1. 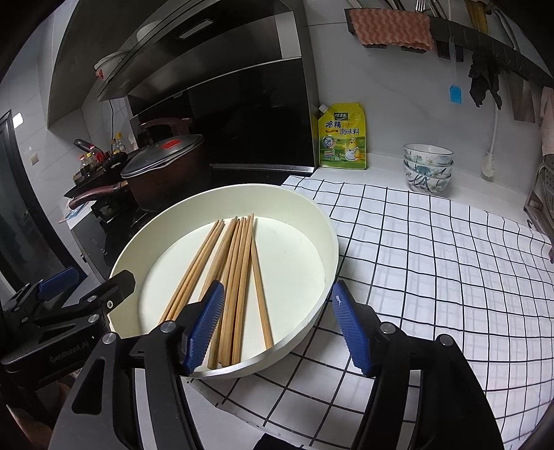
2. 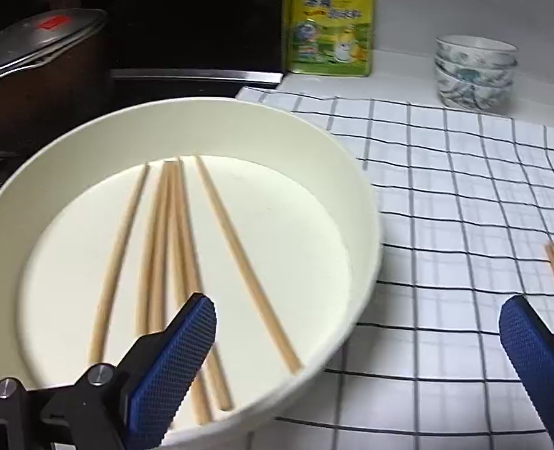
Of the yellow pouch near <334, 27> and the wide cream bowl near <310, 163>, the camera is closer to the wide cream bowl.
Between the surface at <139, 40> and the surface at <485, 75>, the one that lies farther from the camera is the surface at <139, 40>.
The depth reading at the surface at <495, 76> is 38.7 cm.
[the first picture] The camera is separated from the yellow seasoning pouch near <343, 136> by 47.9 cm.
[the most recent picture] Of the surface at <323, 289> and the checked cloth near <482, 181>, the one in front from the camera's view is the surface at <323, 289>.
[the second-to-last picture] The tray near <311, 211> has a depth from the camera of 26.5 cm.
